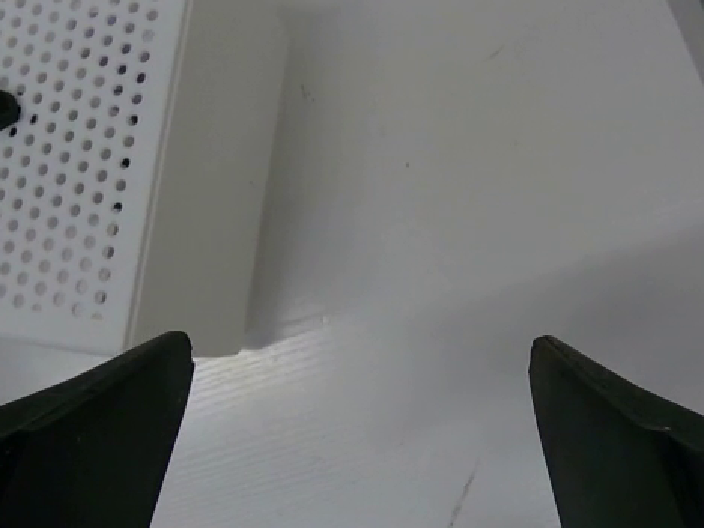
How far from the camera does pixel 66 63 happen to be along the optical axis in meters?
0.26

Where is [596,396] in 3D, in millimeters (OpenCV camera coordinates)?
(43, 23, 101)

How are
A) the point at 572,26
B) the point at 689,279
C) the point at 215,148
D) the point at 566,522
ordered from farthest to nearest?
the point at 572,26 > the point at 689,279 > the point at 215,148 > the point at 566,522

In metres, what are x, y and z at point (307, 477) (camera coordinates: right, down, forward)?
(-0.026, 0.128, 0.353)

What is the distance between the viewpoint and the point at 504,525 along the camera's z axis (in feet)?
1.11

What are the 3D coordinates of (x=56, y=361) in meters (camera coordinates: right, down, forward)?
(-0.185, 0.061, 0.376)

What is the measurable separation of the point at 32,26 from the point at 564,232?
0.29m

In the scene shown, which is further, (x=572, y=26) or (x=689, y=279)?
(x=572, y=26)

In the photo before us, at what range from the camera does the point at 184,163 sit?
10.27 inches

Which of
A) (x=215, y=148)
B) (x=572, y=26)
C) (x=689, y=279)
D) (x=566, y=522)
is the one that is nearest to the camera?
(x=566, y=522)

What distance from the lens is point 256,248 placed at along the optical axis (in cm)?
36.8

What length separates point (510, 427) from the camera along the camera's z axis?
1.128 feet

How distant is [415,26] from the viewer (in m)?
0.37

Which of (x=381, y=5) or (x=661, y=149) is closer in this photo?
(x=661, y=149)

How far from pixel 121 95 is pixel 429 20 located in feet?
0.69

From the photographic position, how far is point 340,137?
372 millimetres

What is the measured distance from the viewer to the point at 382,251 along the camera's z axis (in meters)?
0.36

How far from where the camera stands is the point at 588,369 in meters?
0.11

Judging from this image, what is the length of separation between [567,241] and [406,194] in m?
0.10

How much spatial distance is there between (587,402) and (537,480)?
0.26 meters

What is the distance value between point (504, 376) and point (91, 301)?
9.01 inches

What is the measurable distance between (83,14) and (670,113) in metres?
0.32
